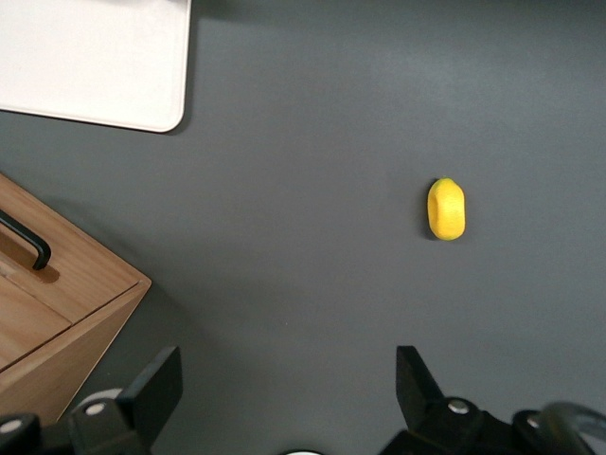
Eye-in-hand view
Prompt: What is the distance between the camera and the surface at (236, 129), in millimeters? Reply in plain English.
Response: Looking through the camera, the surface at (236, 129) is about 511mm away.

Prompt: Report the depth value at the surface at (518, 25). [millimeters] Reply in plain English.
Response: The surface at (518, 25) is at a depth of 466mm.

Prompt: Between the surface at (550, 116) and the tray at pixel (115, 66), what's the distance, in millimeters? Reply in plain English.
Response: The actual distance between the surface at (550, 116) and the tray at pixel (115, 66) is close to 599mm.

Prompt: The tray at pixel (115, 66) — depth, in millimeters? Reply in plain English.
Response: The depth of the tray at pixel (115, 66) is 499mm.

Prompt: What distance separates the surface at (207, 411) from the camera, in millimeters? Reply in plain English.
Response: From the look of it, the surface at (207, 411) is 618mm from the camera.

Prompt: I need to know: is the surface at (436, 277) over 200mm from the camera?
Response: yes

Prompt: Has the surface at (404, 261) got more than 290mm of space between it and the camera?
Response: yes

